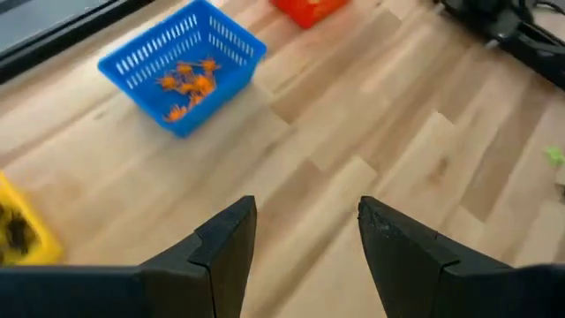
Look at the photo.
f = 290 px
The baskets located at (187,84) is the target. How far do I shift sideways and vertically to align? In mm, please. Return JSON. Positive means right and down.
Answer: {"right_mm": -135, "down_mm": -23}
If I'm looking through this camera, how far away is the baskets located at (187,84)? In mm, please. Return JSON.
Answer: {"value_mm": 365}
